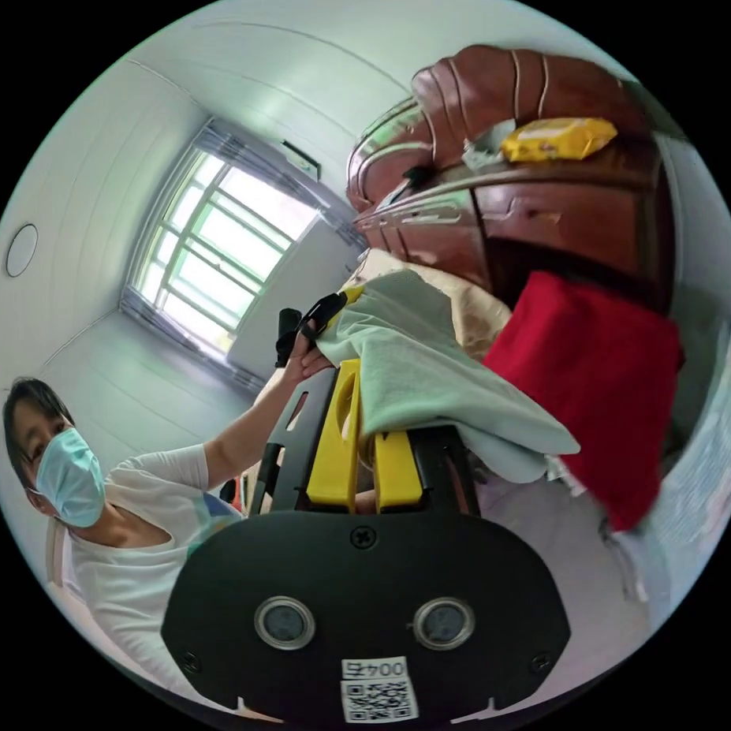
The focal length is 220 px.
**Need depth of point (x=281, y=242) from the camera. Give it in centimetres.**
I'd say 266cm.

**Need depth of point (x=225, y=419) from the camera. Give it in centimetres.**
I'd say 282cm.

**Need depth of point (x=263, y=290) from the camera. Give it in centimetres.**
I'd say 284cm.

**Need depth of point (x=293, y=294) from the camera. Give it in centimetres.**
I'd say 292cm.

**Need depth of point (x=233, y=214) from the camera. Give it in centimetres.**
I'd say 233cm.

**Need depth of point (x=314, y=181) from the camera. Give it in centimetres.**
I'd say 221cm.

